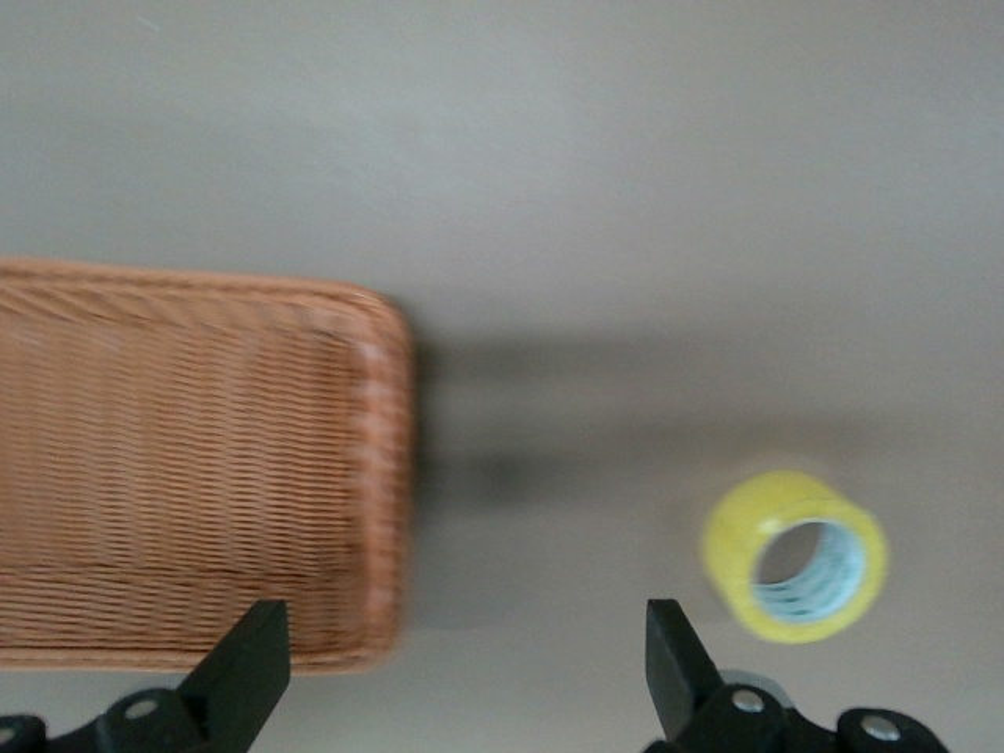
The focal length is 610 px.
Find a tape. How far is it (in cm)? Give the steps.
Position in the image: (807, 607)
Edge pixels: (746, 628), (835, 491)
Size in pixels = √((835 − 746)² + (628 − 491)²) = 163 px
Actual size ≈ 10.7 cm
Depth = focal length × actual size / size in pixels = 610 × 10.7 / 163 = 40.0 cm
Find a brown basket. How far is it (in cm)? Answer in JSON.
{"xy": [207, 427], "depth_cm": 39.1}
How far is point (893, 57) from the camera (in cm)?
36.9
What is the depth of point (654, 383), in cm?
40.5
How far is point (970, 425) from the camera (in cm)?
42.4
